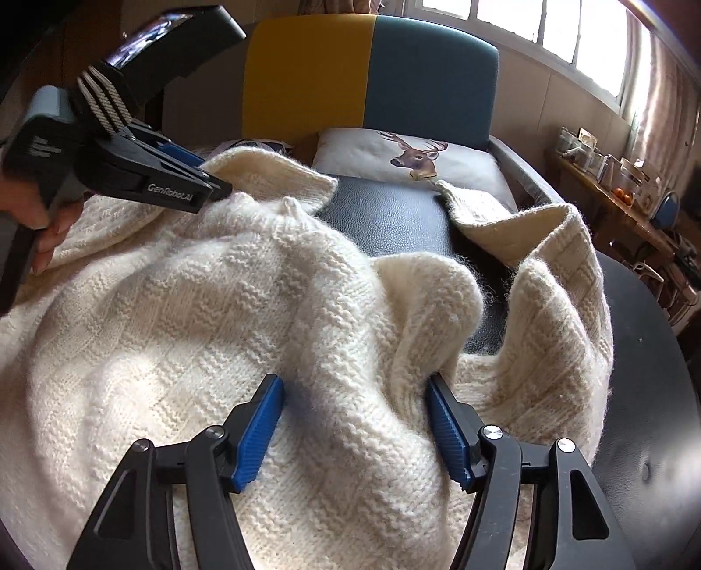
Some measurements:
Where along the depth axis is the cream knitted sweater located at (184, 333), counting from the camera?
13.0 cm
Depth estimate for point (468, 418), please.
8.4 cm
Is distance camera to point (538, 169) smaller than 70 cm?
No
Work out how far point (509, 395) is from the cream knitted sweater located at (184, 333).
17.8 cm
Measure point (250, 527) to point (538, 169), straight line.
131.9 cm
What is the depth value of point (419, 399)?
10.7 cm
Say the depth of point (250, 527).
7.1 cm
